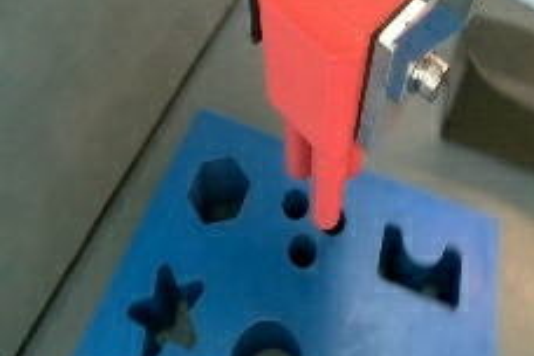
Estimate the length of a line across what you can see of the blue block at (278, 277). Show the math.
Actual size: about 24.1 cm
Edge pixels: (115, 277), (495, 277)
Size in pixels = 495 - 115 = 380 px
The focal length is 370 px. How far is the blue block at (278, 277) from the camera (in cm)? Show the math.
Depth = focal length * actual size / size in pixels = 370 * 24.1 / 380 = 23.5 cm
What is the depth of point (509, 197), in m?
0.315
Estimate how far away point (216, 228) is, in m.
0.247
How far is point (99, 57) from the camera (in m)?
0.297
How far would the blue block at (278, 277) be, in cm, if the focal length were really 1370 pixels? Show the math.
Depth = focal length * actual size / size in pixels = 1370 * 24.1 / 380 = 86.9 cm
